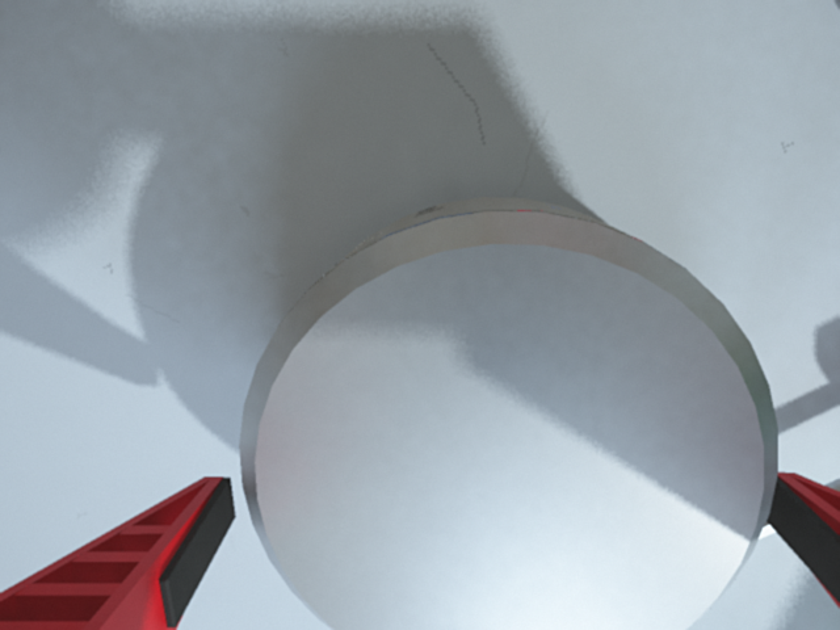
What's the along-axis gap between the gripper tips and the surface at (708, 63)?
20 millimetres
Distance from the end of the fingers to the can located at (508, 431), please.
24 millimetres
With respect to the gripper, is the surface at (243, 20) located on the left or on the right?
left
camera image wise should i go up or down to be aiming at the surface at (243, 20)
up
